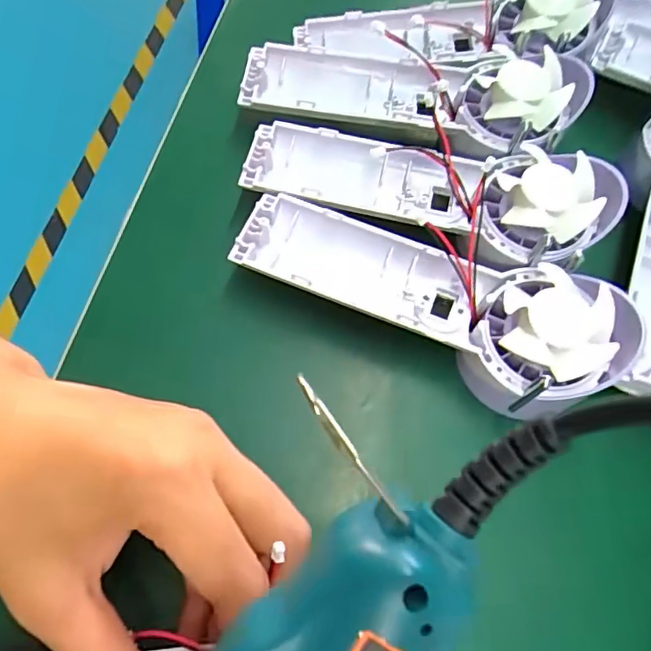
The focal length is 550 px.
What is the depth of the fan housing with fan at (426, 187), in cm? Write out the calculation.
Edge pixels: (240, 177), (620, 221)
Actual span: about 18.2 cm
Span in the image = sqrt((620 - 240)^2 + (221 - 177)^2) = 383 px
Depth = focal length * actual span / span in the image = 550 * 18.2 / 383 = 26.1 cm
